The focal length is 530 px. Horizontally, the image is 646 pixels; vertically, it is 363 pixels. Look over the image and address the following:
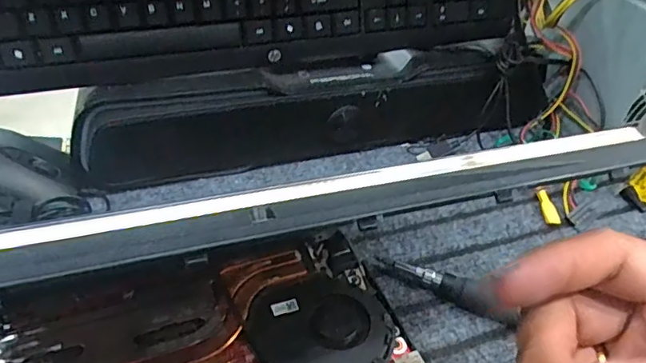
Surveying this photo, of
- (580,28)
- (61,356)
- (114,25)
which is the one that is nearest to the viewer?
(61,356)

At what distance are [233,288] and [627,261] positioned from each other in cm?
22.7

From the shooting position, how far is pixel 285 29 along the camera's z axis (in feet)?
1.337

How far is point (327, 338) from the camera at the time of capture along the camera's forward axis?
1.047 feet

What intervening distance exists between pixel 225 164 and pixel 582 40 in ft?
1.106

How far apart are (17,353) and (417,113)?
0.359 meters

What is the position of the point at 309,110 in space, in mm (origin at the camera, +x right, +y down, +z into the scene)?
(-11, -58, 434)

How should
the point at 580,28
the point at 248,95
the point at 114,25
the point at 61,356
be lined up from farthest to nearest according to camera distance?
1. the point at 580,28
2. the point at 248,95
3. the point at 114,25
4. the point at 61,356

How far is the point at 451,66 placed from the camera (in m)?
0.476

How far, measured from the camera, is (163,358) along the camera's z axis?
0.297m

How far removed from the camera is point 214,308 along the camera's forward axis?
1.061ft

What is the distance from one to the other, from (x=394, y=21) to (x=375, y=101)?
6.7cm

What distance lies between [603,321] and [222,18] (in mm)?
315

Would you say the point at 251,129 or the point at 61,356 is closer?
the point at 61,356

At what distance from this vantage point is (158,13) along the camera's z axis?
1.221ft

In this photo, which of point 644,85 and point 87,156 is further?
point 644,85

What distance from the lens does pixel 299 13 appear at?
407 millimetres

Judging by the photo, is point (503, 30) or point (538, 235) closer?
point (538, 235)

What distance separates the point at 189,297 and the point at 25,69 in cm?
19.0

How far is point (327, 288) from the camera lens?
13.52 inches

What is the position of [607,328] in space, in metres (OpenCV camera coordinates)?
(0.101, 0.052, 0.189)

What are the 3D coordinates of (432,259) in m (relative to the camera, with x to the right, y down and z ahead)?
(0.082, 0.058, 0.397)

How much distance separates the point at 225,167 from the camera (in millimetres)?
454
